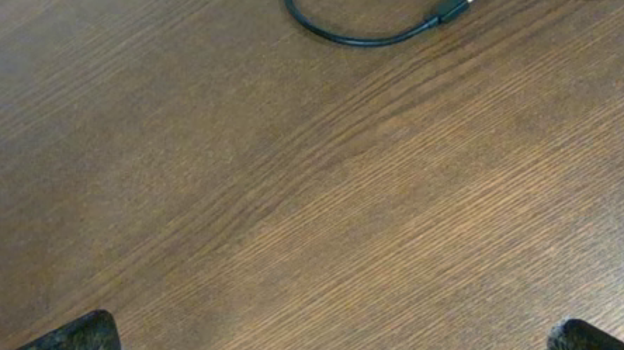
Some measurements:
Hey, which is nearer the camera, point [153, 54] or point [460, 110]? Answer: point [460, 110]
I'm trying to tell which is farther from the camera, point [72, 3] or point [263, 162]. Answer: point [72, 3]
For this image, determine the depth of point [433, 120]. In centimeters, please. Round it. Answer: 28
